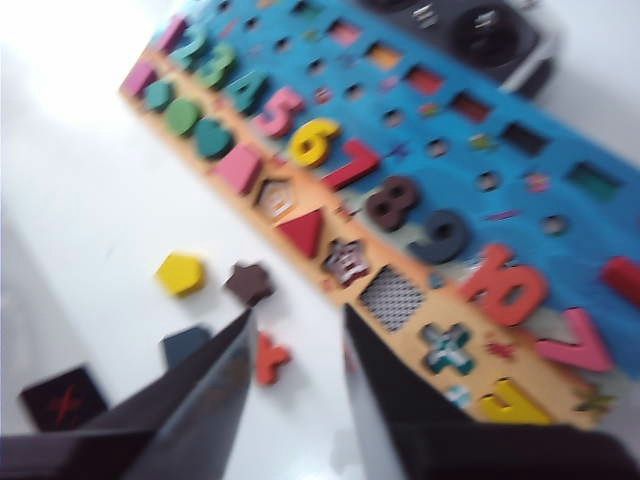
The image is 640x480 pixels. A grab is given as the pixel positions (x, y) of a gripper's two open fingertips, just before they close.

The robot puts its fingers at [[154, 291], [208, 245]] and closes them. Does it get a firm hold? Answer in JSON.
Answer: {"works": true}

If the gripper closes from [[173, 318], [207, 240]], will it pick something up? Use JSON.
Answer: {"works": true}

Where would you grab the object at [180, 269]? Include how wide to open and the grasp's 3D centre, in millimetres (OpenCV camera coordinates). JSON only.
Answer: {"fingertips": [[164, 308], [206, 245]], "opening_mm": 55, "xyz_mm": [-106, 28, 344]}

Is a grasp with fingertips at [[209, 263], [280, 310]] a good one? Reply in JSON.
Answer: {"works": false, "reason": "slips"}

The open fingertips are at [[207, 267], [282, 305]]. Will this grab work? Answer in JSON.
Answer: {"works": false, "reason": "blocked"}

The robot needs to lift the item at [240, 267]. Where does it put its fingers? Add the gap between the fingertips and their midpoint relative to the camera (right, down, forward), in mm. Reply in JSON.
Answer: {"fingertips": [[240, 243], [261, 327]], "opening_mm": 68, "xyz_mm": [-55, 32, 331]}

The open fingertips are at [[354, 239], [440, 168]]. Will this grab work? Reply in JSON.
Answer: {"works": true}

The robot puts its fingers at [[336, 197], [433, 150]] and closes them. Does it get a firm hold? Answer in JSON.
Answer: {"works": false, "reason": "slips"}

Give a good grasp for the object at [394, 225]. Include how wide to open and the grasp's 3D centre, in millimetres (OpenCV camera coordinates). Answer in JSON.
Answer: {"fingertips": [[338, 226], [454, 174]], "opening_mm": 83, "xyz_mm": [44, -25, 300]}

